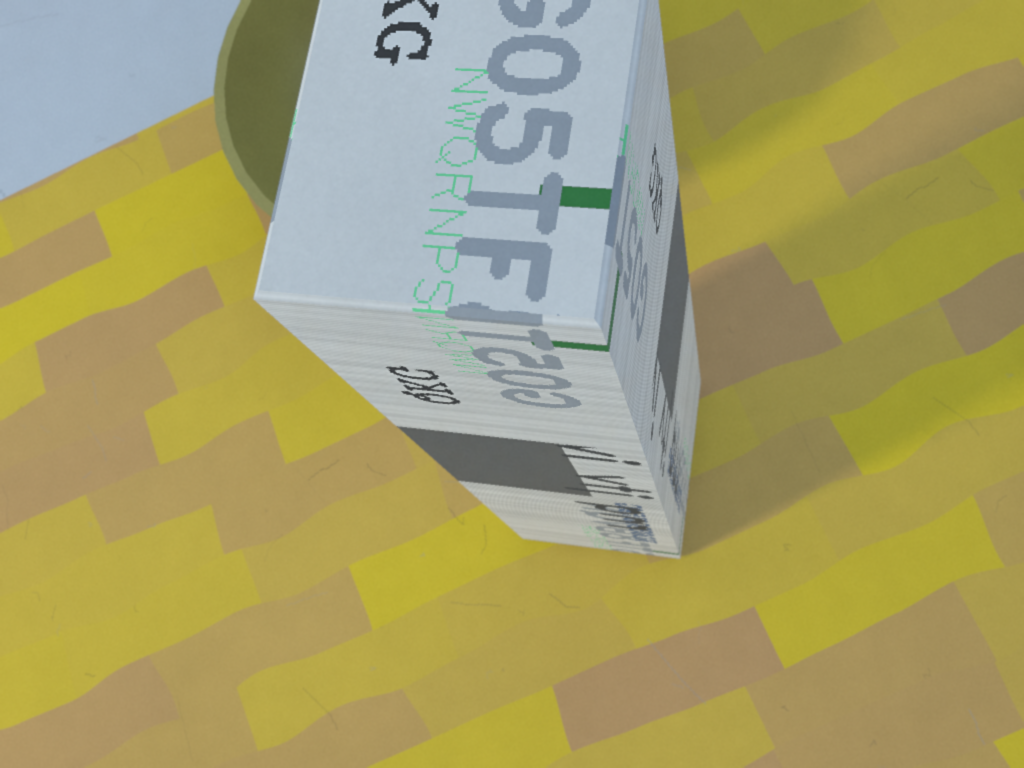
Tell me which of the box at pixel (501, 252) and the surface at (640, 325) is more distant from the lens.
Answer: the surface at (640, 325)
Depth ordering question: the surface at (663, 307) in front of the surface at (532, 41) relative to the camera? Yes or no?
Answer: no
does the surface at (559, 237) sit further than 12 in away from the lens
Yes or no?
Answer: no
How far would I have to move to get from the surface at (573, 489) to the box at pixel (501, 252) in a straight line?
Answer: approximately 3.8 in
